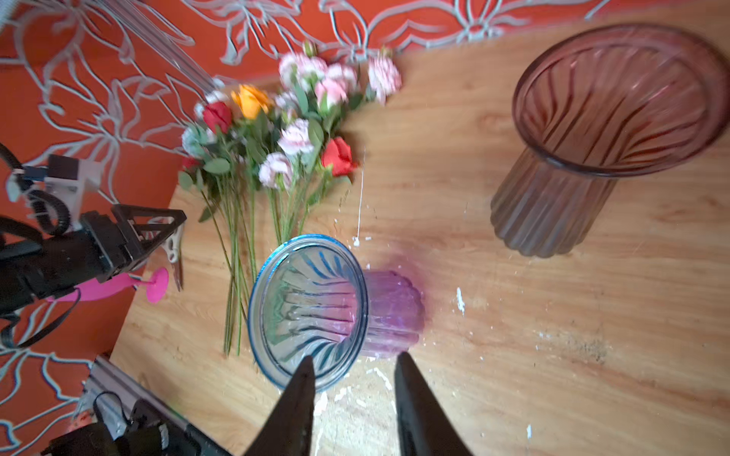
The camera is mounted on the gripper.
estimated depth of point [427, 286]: 36 cm
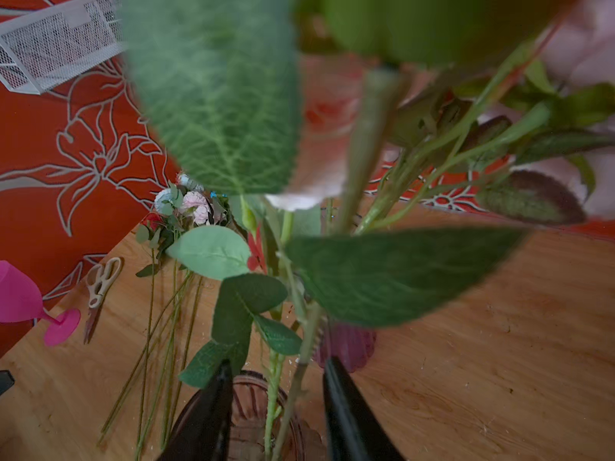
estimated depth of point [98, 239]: 64 cm
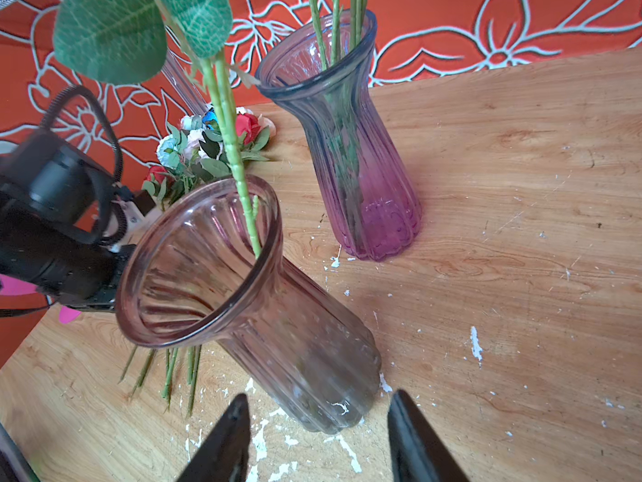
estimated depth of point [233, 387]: 35 cm
